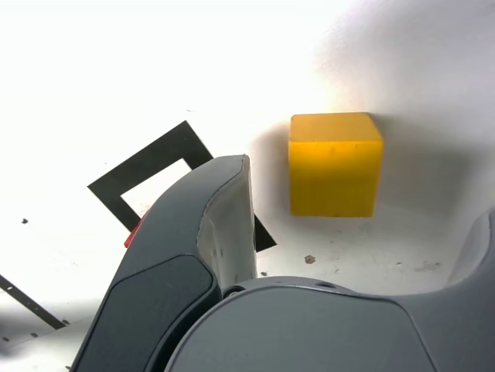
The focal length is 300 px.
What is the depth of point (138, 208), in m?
0.221
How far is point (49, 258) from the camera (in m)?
0.269
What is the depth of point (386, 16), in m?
0.137
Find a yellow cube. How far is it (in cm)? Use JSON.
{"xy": [335, 164], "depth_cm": 13.4}
